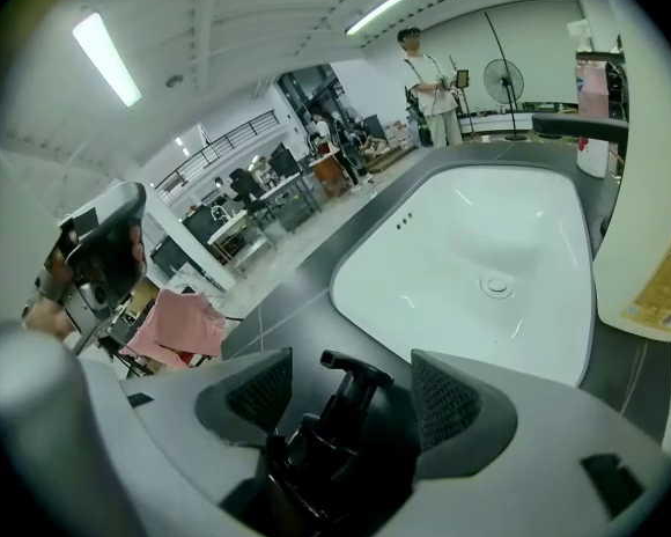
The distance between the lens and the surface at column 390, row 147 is 3401 millimeters.
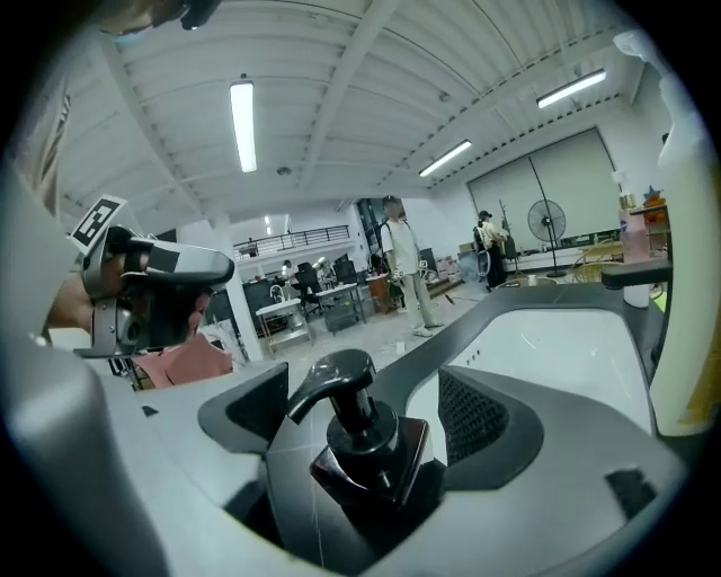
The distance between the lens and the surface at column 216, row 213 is 2295 millimeters.
